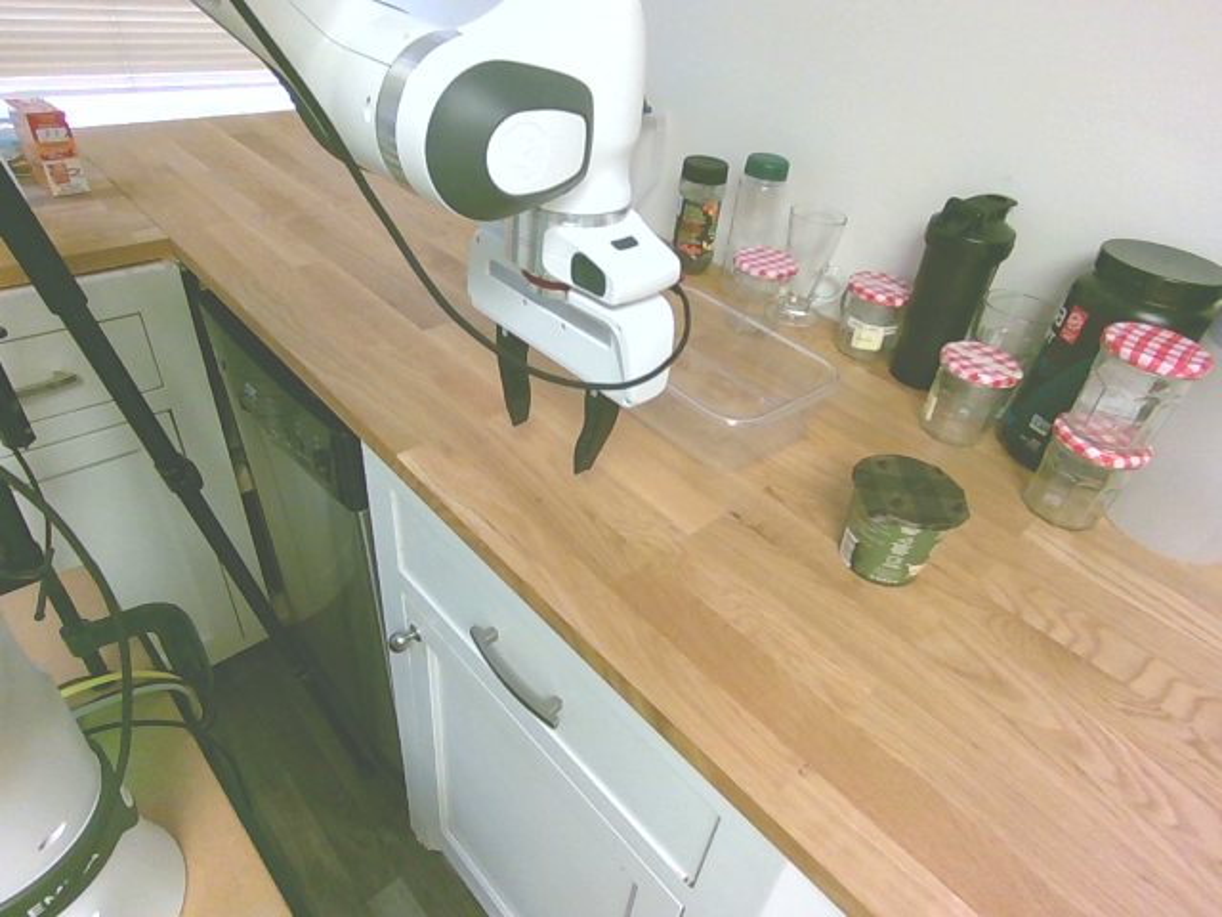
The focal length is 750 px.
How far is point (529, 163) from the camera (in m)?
0.41
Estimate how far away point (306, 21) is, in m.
0.41
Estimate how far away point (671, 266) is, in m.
0.51
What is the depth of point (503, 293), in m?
0.59
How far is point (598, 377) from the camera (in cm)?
54.7
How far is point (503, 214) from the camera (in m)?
0.43
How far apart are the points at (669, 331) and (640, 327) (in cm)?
3.0
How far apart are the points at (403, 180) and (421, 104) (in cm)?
5.4
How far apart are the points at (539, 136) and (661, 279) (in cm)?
13.1
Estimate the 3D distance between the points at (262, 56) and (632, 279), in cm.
24.5
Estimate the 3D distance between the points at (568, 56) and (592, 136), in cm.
4.4
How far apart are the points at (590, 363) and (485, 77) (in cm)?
21.2
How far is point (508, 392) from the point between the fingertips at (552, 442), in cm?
5.8
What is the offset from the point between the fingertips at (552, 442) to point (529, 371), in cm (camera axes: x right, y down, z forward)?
-1.9, -6.1, -0.6
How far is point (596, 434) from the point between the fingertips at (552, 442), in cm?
6.8
